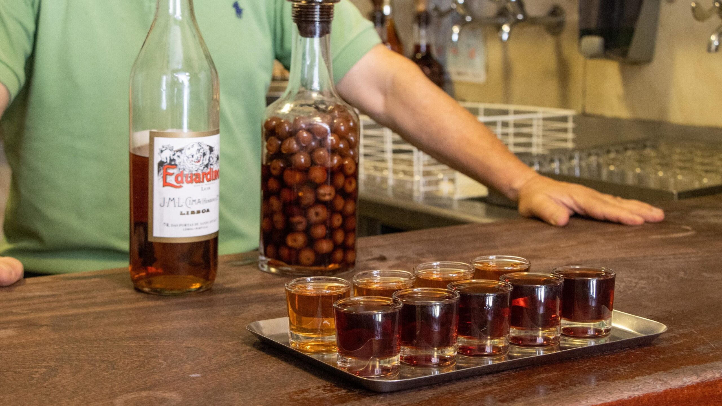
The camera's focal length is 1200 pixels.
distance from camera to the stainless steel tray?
Close to 0.844 meters.
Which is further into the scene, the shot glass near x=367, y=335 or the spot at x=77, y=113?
The spot at x=77, y=113 is deeper.
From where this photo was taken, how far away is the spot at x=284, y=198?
Its depth is about 1.014 meters.
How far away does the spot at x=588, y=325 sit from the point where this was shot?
Roughly 0.883 meters.
